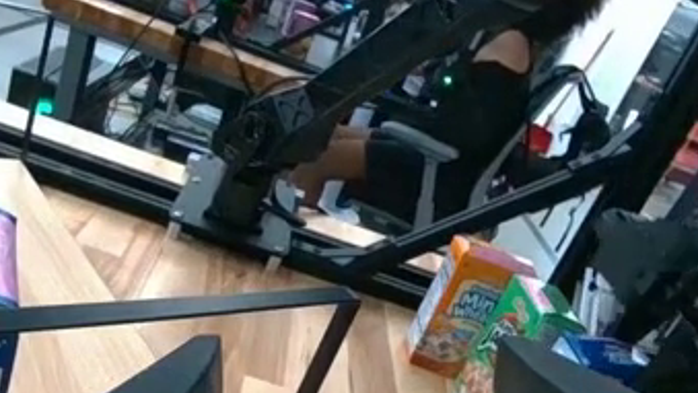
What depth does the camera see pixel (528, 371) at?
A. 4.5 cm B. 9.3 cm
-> B
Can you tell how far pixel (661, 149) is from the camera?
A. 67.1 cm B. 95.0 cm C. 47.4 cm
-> A
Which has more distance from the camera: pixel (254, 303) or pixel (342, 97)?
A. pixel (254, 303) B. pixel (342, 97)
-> B
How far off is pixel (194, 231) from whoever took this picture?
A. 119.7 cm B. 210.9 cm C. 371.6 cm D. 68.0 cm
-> D
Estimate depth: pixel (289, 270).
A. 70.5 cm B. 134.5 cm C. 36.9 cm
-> A
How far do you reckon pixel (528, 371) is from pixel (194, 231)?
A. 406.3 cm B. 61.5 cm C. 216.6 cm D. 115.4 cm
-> B
